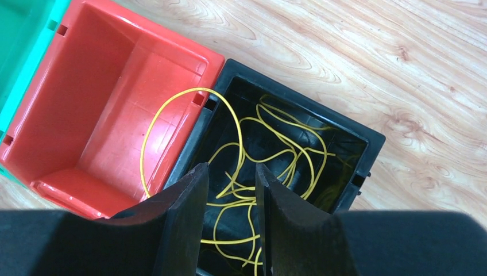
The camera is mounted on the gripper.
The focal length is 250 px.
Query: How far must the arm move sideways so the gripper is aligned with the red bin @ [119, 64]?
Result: Around 11.5 cm to the left.
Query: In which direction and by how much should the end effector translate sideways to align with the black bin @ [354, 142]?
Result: Estimate: 8.6 cm to the right.
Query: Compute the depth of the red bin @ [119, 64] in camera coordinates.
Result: Approximately 24.2 cm.
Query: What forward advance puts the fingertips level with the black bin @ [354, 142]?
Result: It's 2.9 cm.
